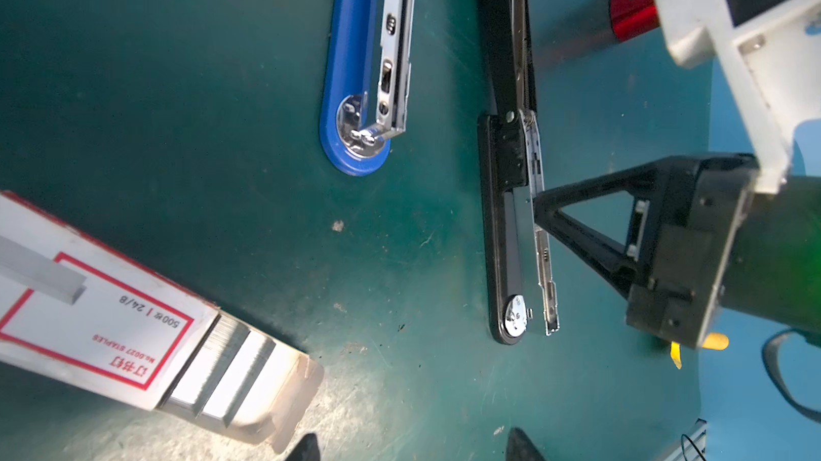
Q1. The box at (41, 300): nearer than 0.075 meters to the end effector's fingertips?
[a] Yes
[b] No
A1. b

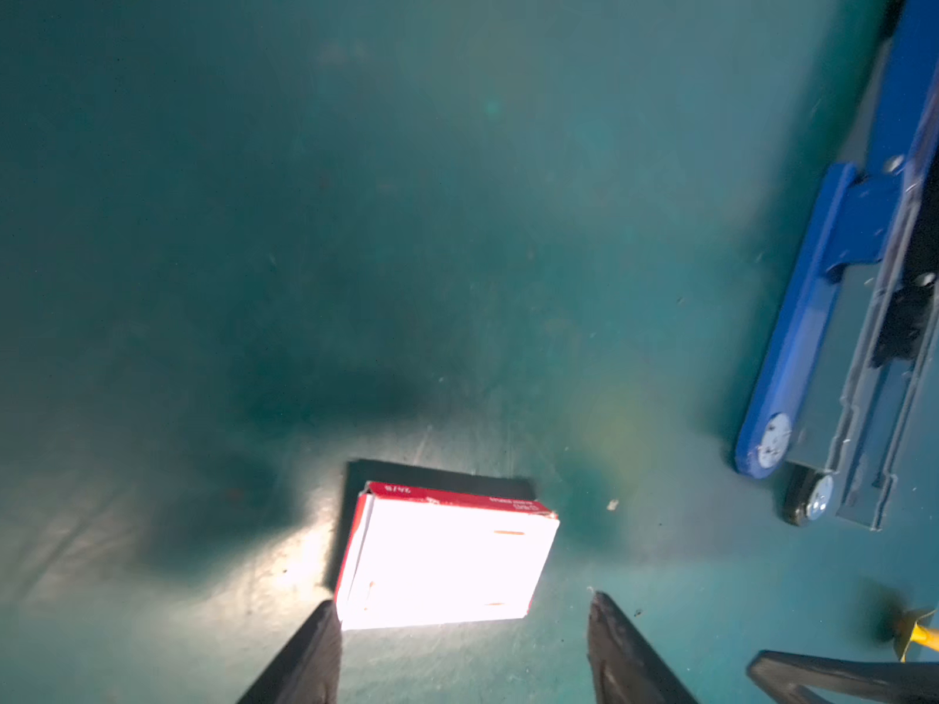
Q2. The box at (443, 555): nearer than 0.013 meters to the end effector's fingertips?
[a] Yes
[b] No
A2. b

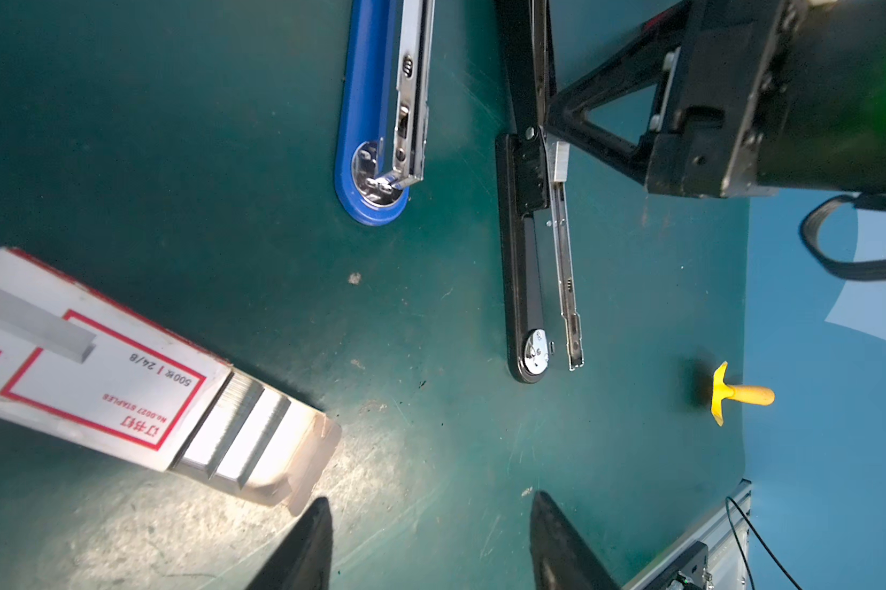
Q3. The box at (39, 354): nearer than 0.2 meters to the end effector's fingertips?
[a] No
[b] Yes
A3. b

